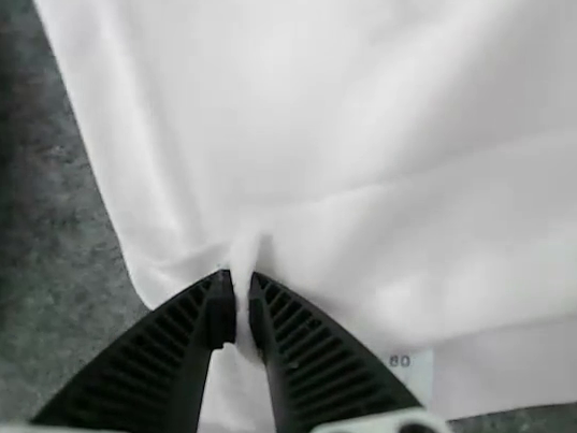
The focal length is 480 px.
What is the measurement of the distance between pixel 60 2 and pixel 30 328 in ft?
0.34

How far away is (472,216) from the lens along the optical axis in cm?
13.9

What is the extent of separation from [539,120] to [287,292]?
0.08 meters

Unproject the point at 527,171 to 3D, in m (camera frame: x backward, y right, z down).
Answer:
(-0.137, 0.066, -0.012)

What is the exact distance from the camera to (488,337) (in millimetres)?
141

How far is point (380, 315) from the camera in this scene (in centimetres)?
14.3

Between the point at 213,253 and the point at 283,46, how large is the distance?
0.211 feet

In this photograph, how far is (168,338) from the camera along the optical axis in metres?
0.10

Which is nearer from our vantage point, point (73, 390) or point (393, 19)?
point (73, 390)

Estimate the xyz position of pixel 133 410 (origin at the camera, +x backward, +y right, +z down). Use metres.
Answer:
(-0.085, -0.027, 0.034)

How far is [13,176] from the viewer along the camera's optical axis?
155 millimetres

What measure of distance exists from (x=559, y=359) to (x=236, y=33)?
13.1 cm

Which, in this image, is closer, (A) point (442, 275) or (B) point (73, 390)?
(B) point (73, 390)

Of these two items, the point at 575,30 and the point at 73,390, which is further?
the point at 575,30

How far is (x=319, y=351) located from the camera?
0.337 feet

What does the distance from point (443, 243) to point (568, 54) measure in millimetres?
59

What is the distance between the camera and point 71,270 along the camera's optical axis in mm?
156

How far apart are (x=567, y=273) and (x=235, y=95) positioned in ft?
0.35

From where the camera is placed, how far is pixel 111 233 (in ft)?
0.50

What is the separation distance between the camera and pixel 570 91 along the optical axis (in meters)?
0.13

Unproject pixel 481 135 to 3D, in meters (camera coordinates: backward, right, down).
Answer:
(-0.136, 0.053, -0.022)
